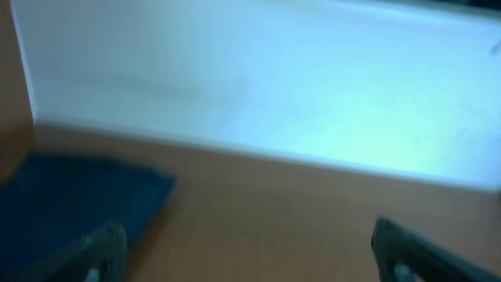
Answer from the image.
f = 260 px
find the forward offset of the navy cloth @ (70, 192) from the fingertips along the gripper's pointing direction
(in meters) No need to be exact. approx. 0.25 m
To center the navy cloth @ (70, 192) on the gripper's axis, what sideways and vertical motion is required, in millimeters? left by 281 mm and down by 172 mm
